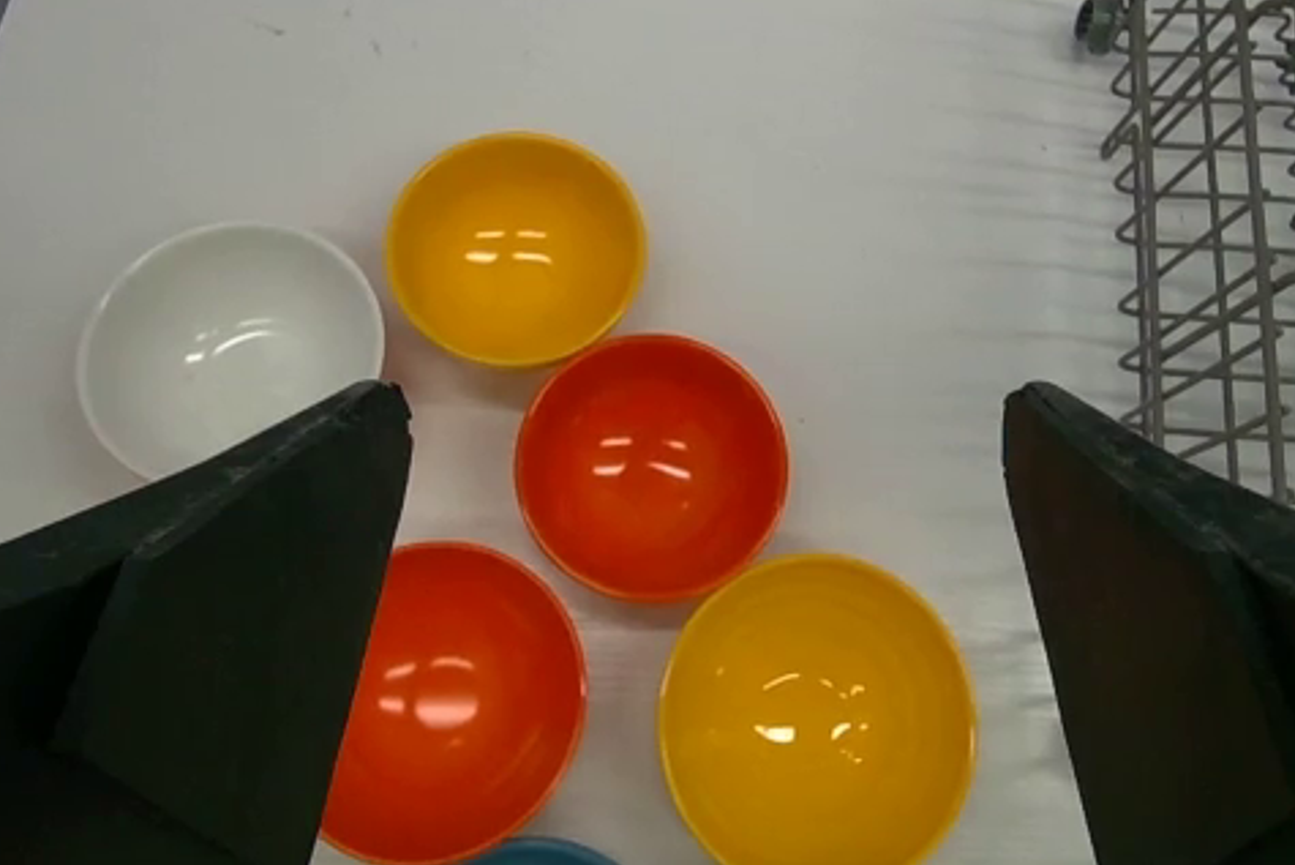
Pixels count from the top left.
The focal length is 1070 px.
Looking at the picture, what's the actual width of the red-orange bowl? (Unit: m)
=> 0.109 meters
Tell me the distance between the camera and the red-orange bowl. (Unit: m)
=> 0.459 meters
